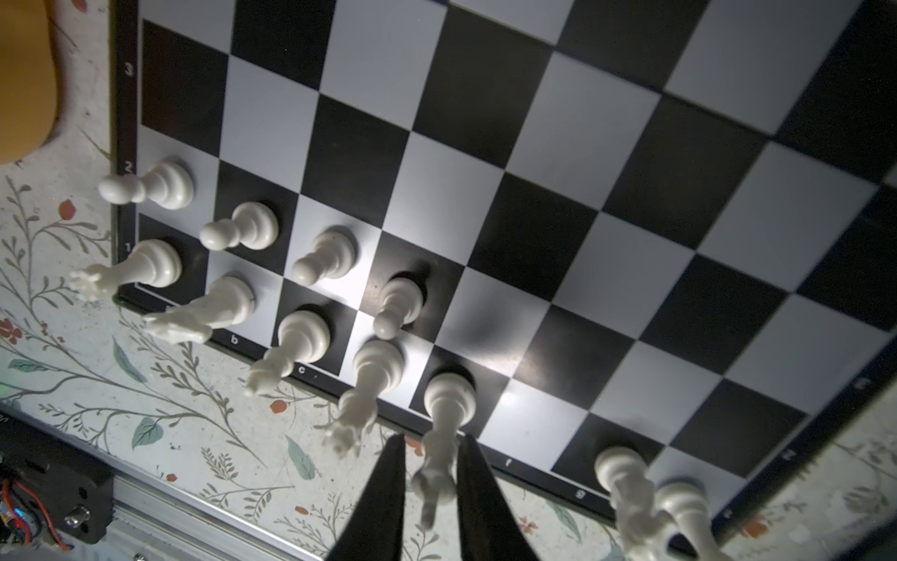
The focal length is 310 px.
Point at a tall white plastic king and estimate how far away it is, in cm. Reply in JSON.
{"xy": [449, 403], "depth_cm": 11.4}
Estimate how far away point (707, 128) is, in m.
0.087
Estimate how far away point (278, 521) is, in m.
0.195
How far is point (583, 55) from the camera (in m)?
0.087
